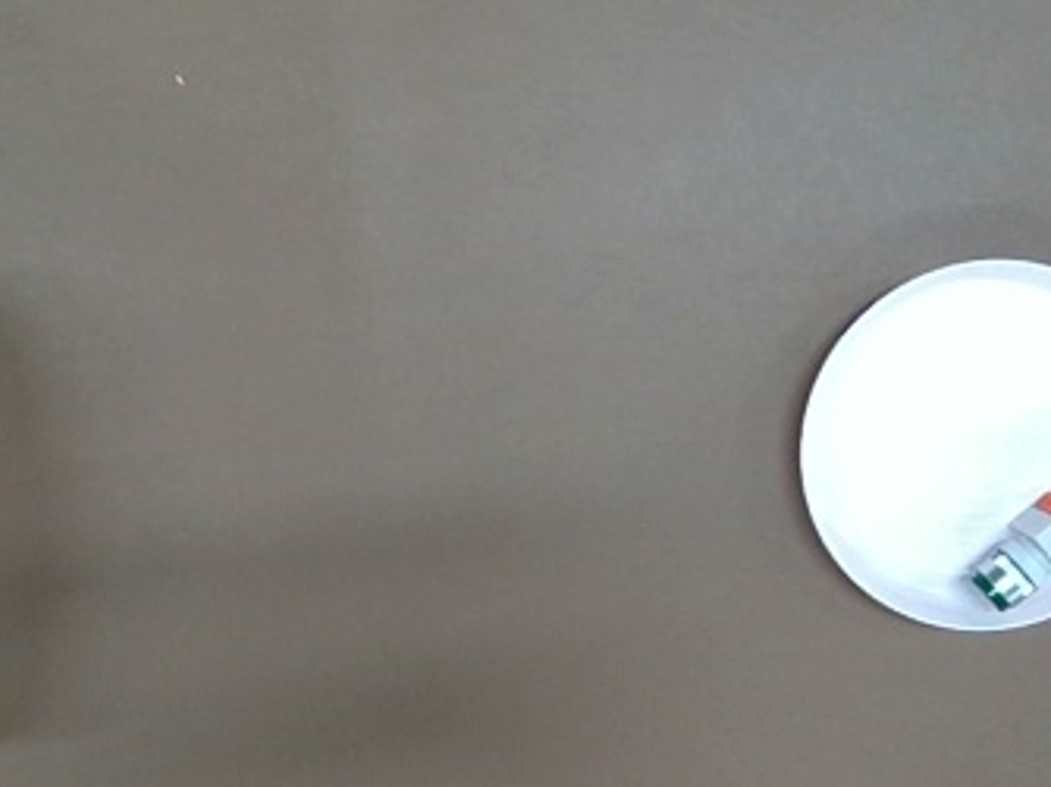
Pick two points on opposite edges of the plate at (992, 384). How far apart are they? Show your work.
Physical span: about 18.3 cm
Edges: (989, 261), (989, 628)
Span in pixels = 628 - 261 = 367 px
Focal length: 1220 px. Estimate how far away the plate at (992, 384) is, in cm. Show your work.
Depth = focal length * physical span / span in pixels = 1220 * 18.3 / 367 = 60.8 cm
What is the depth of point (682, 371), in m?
0.62
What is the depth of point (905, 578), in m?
0.62
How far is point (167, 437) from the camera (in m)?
0.64
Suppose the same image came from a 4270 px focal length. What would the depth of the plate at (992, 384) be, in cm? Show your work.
Depth = focal length * physical span / span in pixels = 4270 * 18.3 / 367 = 212.9 cm
